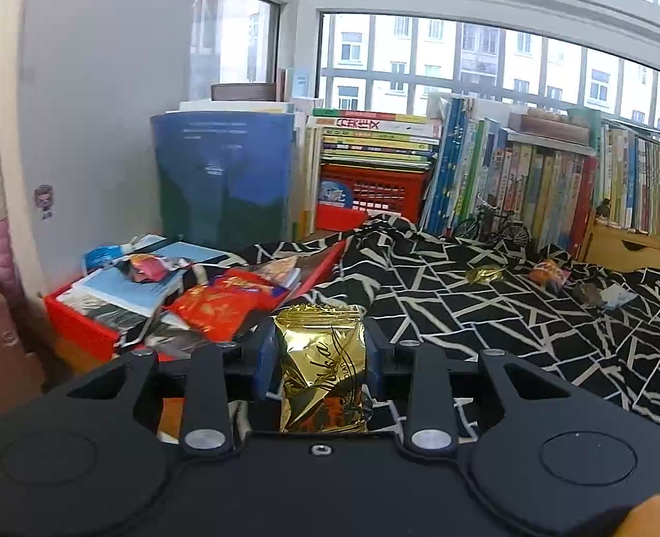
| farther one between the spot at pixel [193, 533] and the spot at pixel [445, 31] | spot at pixel [445, 31] |
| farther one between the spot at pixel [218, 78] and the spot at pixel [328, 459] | spot at pixel [218, 78] |
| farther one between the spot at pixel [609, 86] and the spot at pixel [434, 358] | spot at pixel [609, 86] |
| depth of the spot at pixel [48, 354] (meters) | 0.407 |
